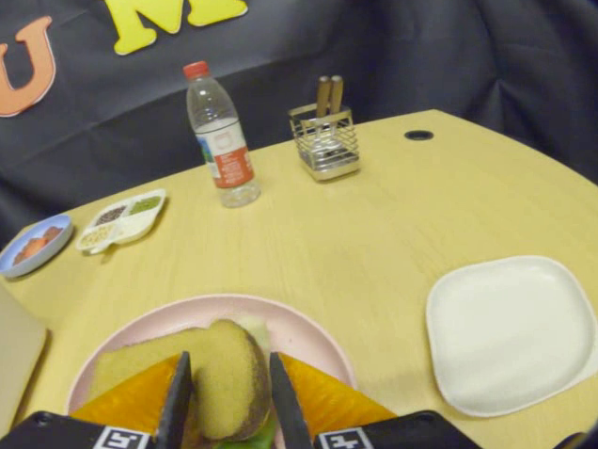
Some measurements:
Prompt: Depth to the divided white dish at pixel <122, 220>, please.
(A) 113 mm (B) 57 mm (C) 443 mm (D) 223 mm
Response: (C) 443 mm

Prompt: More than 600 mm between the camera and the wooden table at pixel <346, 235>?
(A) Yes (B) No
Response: (B) No

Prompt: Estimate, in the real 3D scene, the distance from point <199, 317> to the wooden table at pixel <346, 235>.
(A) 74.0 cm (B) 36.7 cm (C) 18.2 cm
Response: (C) 18.2 cm

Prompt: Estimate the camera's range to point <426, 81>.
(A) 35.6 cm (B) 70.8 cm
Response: (B) 70.8 cm

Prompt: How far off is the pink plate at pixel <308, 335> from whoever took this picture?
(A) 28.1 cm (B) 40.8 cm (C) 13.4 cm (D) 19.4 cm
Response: (D) 19.4 cm

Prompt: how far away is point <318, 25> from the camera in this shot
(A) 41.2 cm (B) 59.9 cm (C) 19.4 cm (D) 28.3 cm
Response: (B) 59.9 cm

